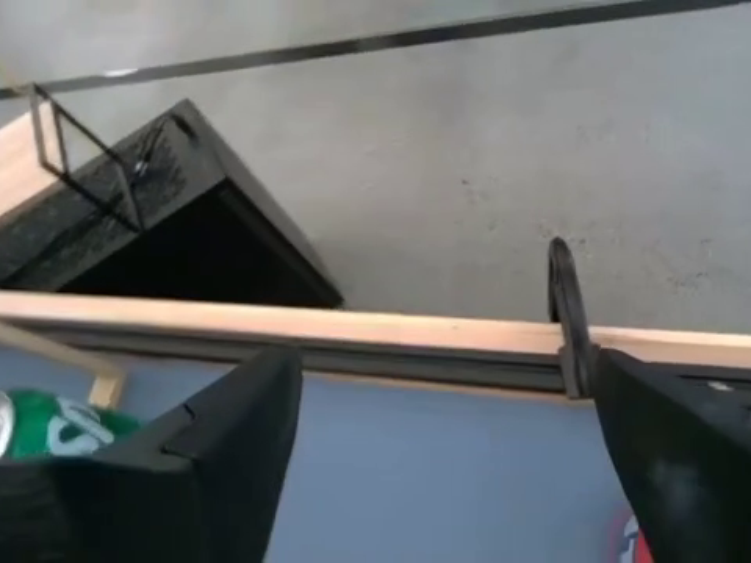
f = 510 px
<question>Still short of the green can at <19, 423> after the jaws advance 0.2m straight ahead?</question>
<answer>nope</answer>
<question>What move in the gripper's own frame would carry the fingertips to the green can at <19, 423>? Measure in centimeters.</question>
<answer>The gripper should go 20.4cm to the left, 9.7cm down and 11.3cm forward.</answer>
